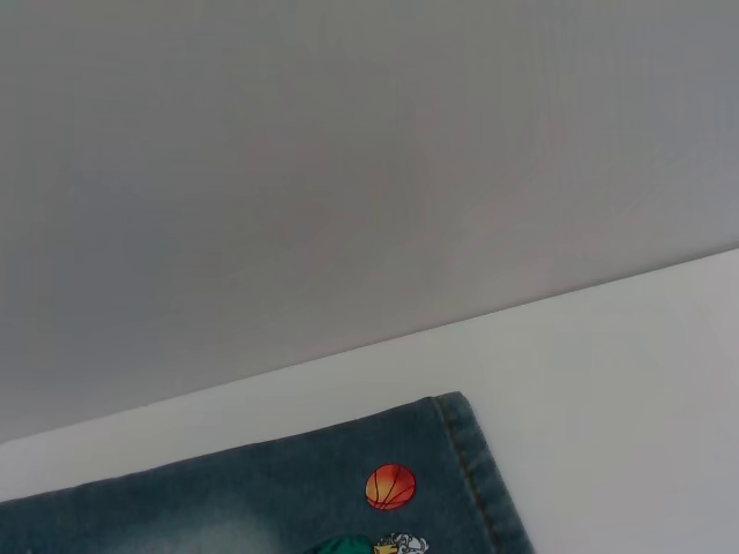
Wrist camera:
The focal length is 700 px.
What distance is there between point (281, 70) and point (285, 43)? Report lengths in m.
0.014 meters.
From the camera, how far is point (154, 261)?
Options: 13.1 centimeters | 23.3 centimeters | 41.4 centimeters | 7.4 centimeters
41.4 centimeters
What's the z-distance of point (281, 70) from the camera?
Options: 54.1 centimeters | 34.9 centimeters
34.9 centimeters
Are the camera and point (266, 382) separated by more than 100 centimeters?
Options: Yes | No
No
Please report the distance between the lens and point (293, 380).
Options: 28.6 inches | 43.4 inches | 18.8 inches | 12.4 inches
18.8 inches
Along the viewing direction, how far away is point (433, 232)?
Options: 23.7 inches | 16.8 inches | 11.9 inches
16.8 inches
